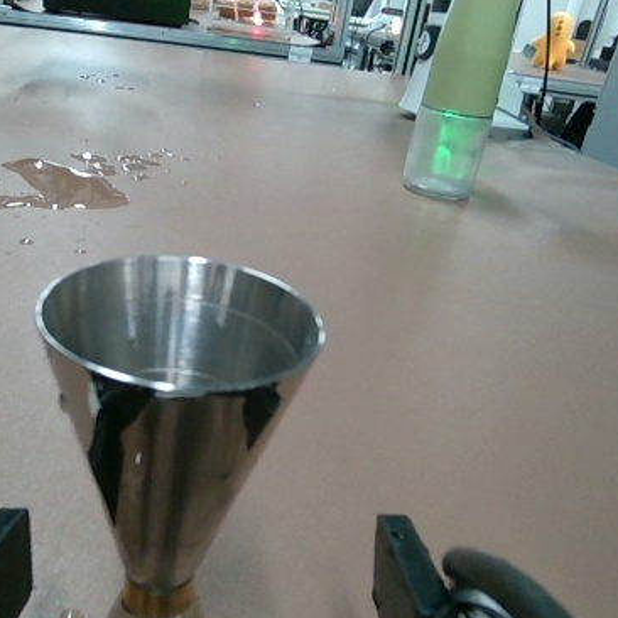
How far would my fingertips travel in a straight line to get to the steel jigger at (179, 399)? [cm] Tell me briefly. -> roughly 8.7 cm
